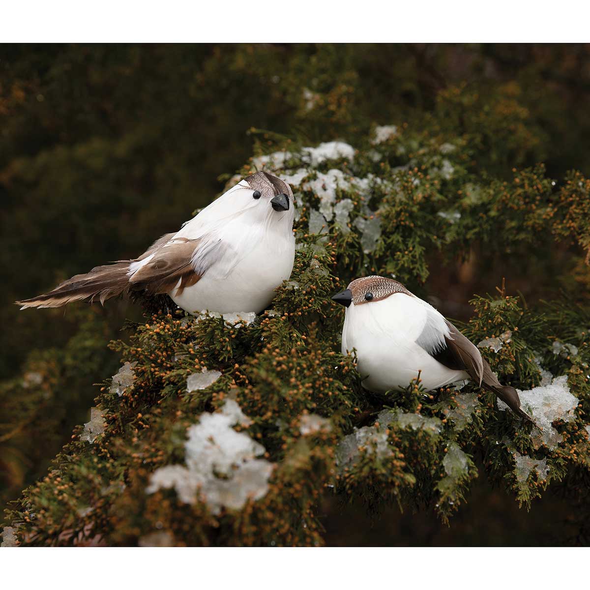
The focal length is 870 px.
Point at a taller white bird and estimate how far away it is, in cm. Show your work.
Pixel: (205, 256)
Opposite edges: (21, 309), (292, 221)
Apparent span = √((292 − 21)² + (309 − 221)²) = 285 px
Actual span ≈ 15.0 cm
Distance from the camera = focal length × actual span / apparent span = 870 × 15.0 / 285 = 45.8 cm
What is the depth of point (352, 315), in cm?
45.4
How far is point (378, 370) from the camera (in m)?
0.444
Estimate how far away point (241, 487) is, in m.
0.365
